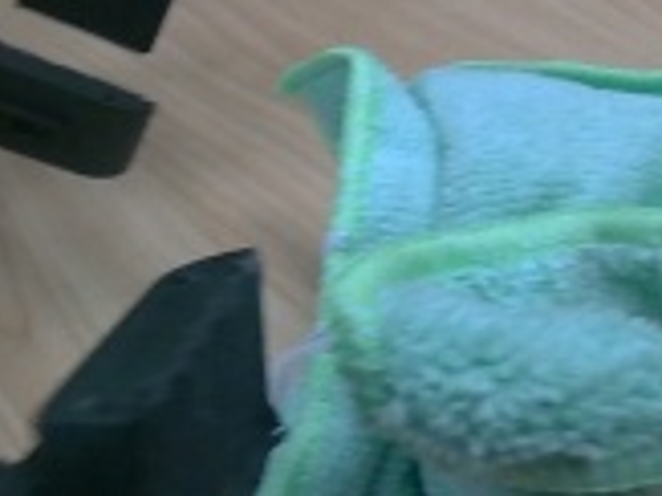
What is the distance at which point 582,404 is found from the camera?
11.5cm

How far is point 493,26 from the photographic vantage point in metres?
0.308

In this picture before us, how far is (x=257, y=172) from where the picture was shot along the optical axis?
0.277 meters

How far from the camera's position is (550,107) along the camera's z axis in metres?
0.179

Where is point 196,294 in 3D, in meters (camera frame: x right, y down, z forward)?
(-0.013, 0.005, 0.090)

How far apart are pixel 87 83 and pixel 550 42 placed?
154 mm

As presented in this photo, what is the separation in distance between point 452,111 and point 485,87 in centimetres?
1.1

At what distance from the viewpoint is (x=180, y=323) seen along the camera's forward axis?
0.274 ft

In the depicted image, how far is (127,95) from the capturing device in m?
0.222

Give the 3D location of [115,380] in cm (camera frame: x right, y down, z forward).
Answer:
(-1.7, 1.1, 7.5)

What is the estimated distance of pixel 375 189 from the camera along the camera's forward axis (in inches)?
6.62

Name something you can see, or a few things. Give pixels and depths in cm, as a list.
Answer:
- cloth (521, 359): 12.0 cm

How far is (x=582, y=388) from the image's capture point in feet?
0.378

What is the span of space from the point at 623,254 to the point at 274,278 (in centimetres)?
11.2

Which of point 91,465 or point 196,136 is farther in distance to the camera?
point 196,136

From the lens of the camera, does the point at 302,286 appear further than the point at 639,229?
Yes

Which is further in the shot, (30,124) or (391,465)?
(30,124)
